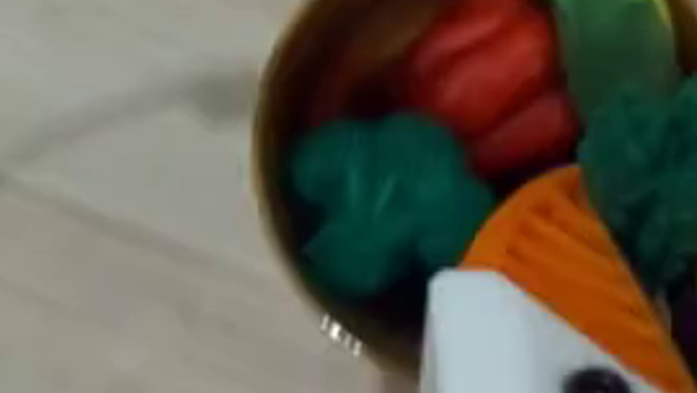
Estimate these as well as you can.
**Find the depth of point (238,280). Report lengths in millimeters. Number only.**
362

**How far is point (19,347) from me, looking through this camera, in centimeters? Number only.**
36.5

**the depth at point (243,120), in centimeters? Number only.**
36.1

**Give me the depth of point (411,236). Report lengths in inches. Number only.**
10.9

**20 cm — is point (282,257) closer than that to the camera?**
no

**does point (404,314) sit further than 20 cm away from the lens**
yes

